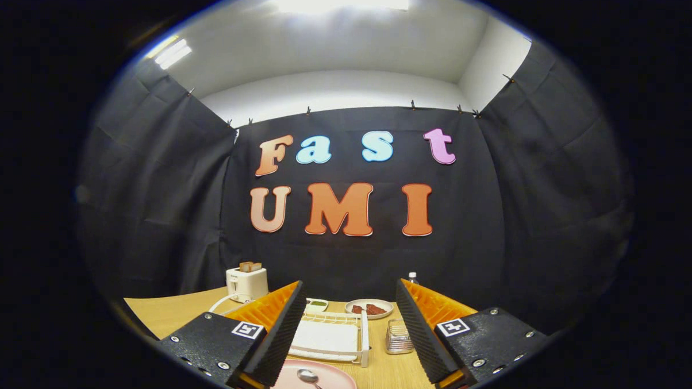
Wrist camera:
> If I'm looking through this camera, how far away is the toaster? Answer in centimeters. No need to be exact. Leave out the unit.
56
